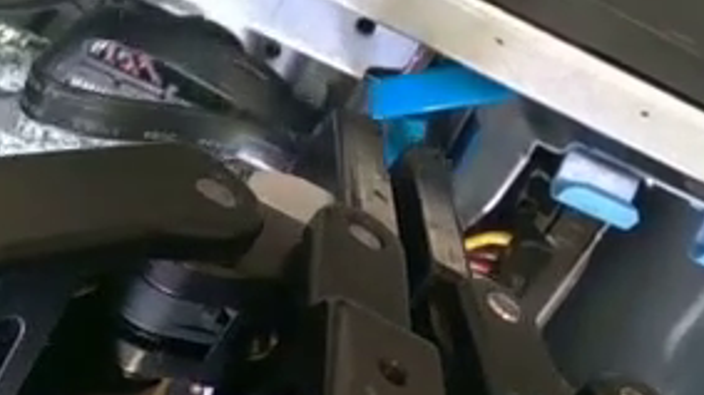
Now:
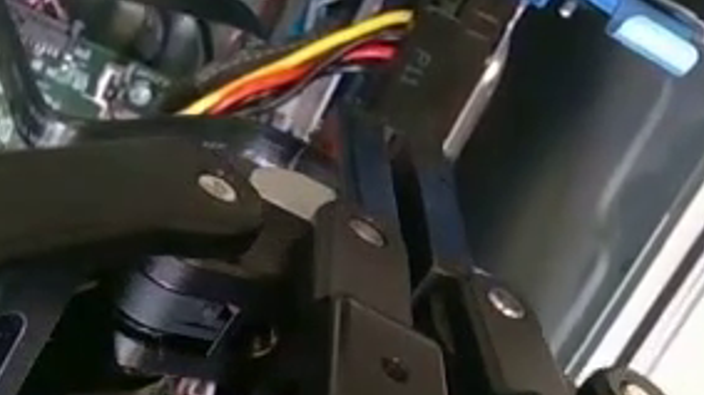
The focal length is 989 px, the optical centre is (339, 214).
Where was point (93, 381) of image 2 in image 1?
on the gripper
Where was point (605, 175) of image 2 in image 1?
[675, 315]
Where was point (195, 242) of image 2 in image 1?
on the gripper
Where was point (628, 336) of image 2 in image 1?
out of view
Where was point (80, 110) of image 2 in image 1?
hidden
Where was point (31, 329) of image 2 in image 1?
on the gripper
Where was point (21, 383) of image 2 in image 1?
on the gripper
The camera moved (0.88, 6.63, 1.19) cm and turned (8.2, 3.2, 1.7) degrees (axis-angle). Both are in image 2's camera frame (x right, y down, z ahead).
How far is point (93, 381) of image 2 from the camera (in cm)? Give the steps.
Match in image 1: it moves with the camera, so can't triangulate
Estimated depth: about 10.6 cm
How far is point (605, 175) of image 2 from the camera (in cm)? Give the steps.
Match in image 1: (675, 315)
Lens distortion: small
Corrected for the turn = (675, 315) rotated by (-8.2, -3.2, -1.7) degrees = (627, 449)
Disparity in y = 449 - 175 = 274 px
Pixels from centre = 449 - 214 = 235 px
Depth = (focal length * move down - pixels from centre * move ahead) / disparity = (989 * 6.63 - 235 * 1.19) / 274 = (6557.07 - 279.65) / 274 = 6277.42 / 274 = 22.9 cm
